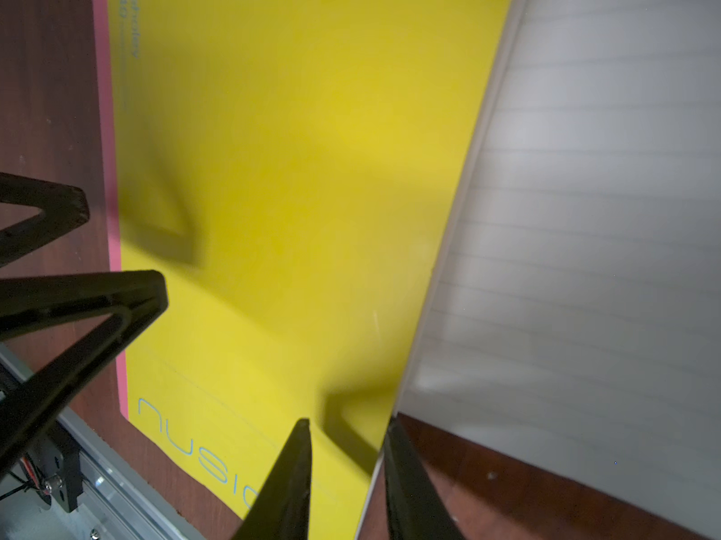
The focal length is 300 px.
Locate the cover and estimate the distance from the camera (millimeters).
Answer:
[282,186], 91 millimeters

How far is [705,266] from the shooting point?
5.9 cm

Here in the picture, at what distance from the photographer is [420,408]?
92 millimetres

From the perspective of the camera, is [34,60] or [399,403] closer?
[399,403]

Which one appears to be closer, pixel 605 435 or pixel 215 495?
pixel 605 435

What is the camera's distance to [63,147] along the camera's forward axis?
0.148m

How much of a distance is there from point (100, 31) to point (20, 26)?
0.071m

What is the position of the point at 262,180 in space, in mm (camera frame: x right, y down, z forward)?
(-31, -26, 94)

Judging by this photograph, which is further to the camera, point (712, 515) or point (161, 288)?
point (161, 288)

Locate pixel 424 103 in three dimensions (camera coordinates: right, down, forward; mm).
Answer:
(15, -36, 71)

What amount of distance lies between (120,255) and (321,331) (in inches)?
4.31

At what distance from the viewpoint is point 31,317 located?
8.0cm

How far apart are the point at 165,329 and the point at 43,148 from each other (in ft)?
0.384

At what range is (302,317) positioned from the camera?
0.100 metres

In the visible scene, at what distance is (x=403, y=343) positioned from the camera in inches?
3.42

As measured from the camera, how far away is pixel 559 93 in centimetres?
6.2

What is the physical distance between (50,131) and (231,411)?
160 mm

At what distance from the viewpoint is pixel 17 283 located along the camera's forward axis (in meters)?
0.076
